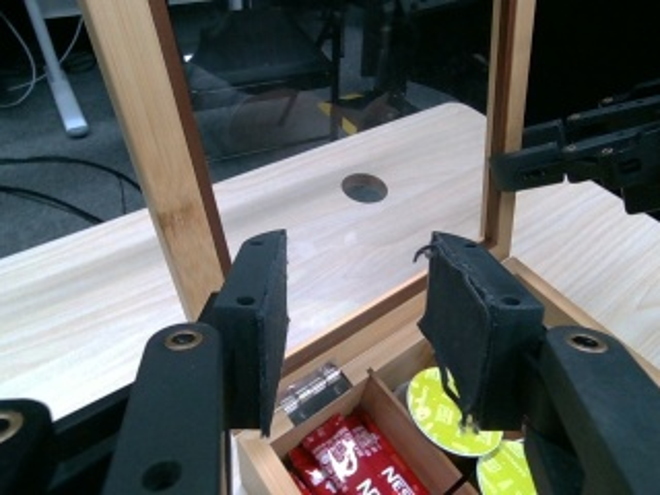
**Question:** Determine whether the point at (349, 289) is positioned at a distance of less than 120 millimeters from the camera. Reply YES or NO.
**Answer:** NO

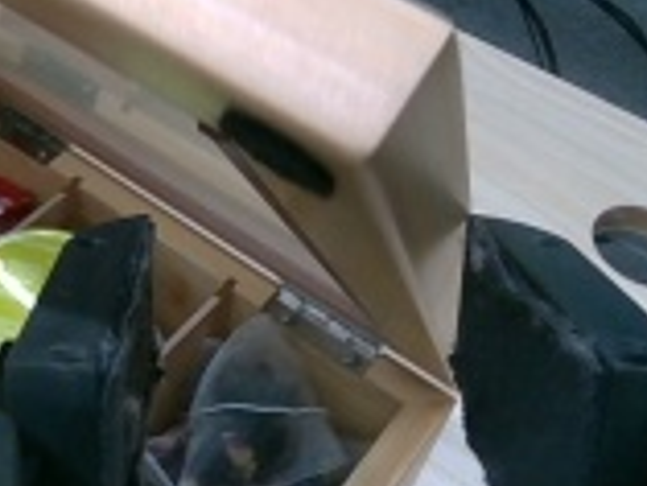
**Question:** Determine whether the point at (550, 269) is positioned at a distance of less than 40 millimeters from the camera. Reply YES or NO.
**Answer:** NO

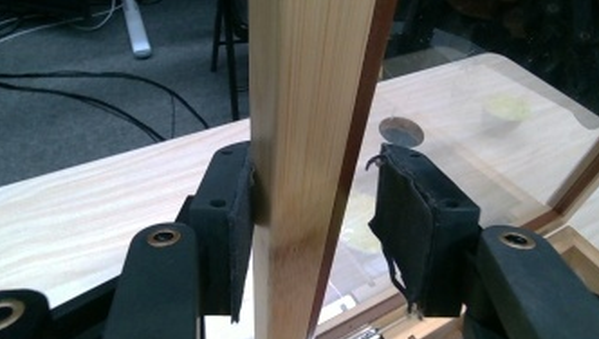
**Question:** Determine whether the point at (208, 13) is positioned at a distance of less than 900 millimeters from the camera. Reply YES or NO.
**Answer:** NO

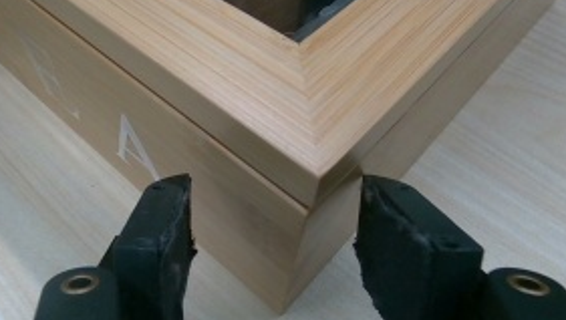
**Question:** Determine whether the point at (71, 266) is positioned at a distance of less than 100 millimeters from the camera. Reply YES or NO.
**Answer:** NO

